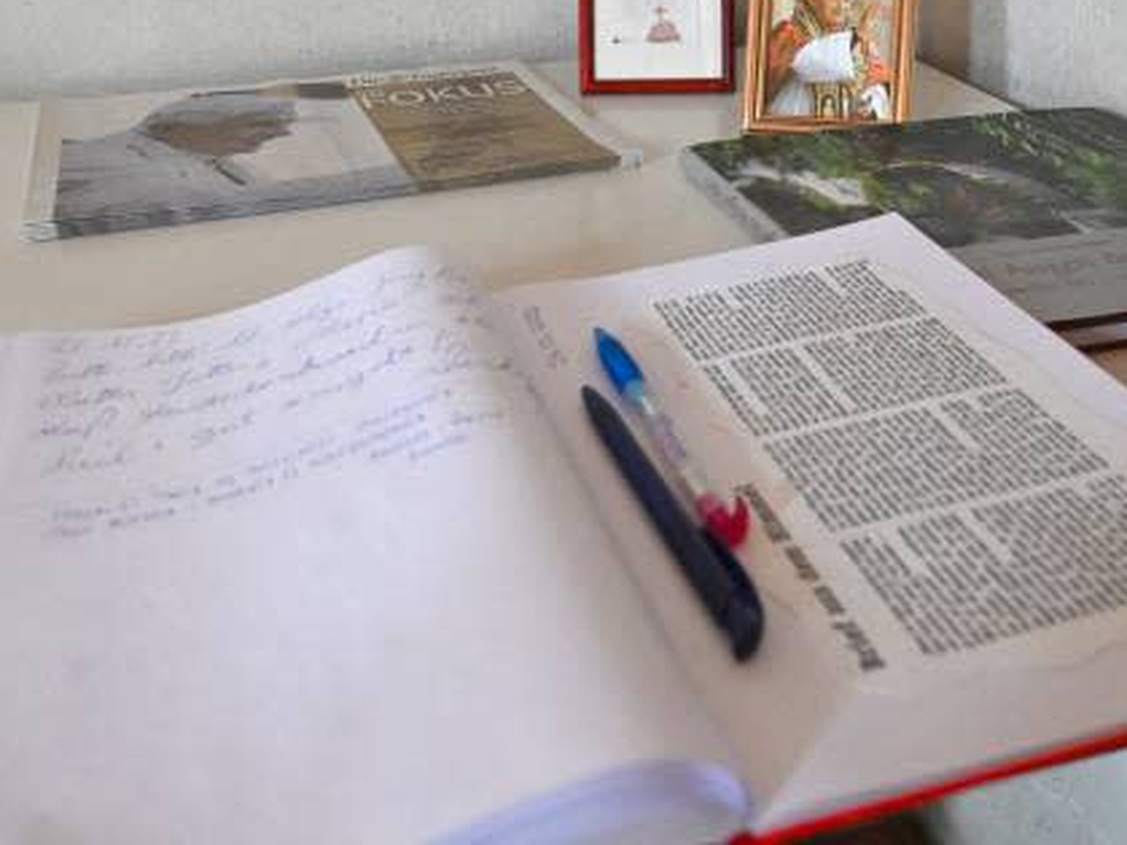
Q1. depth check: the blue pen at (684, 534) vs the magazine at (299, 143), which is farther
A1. magazine

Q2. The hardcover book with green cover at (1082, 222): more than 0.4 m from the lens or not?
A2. yes

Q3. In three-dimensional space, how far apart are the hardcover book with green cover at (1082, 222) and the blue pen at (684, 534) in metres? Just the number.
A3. 0.284

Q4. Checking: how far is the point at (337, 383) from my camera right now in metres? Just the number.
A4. 0.599

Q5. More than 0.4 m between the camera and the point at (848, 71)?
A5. yes

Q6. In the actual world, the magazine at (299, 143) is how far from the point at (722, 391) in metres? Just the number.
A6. 0.324

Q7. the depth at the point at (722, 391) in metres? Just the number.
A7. 0.621

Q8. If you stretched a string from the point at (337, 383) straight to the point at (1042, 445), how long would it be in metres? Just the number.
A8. 0.244

